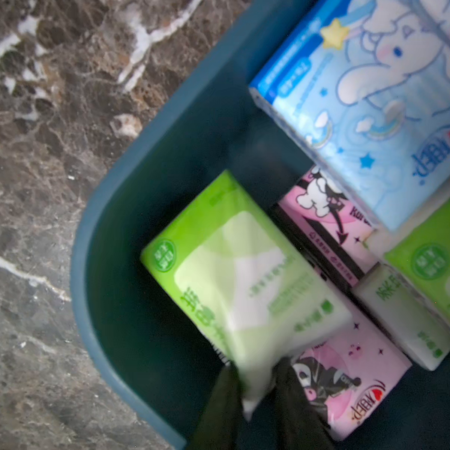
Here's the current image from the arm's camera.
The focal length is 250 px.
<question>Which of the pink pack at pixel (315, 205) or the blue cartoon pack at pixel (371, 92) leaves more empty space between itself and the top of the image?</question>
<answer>the pink pack</answer>
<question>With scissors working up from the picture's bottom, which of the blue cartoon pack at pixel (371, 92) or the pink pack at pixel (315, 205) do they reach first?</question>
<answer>the pink pack</answer>
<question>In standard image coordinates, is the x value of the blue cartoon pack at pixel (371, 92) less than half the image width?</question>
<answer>no</answer>
